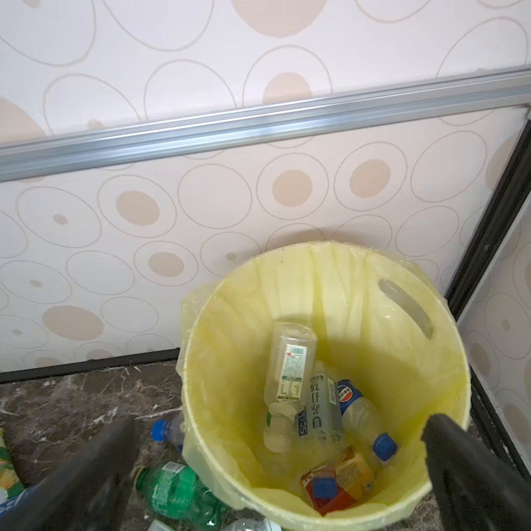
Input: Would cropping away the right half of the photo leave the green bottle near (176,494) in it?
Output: yes
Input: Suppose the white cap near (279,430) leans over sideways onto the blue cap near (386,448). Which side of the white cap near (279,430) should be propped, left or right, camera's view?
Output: right
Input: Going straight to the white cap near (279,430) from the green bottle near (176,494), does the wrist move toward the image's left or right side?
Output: right
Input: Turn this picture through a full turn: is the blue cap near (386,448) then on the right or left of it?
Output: right
